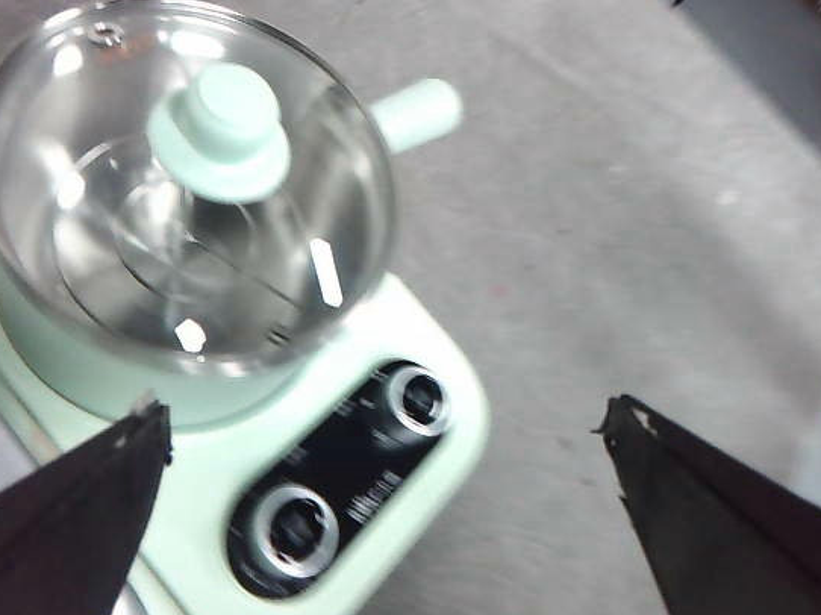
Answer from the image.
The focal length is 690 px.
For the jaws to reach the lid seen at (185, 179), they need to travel seventy-one millimetres to the left, thirteen millimetres up and one hundred twenty-five millimetres forward.
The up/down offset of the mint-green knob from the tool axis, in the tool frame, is twenty-six millimetres up.
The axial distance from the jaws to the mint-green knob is one hundred twenty-five millimetres.
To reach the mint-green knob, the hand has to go left.
